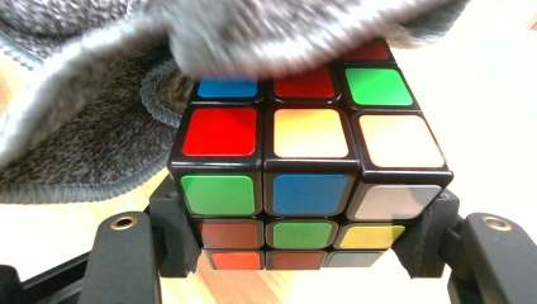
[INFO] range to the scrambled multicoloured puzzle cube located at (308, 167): 2.3 inches
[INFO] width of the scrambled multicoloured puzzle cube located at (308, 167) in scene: 2.3 inches
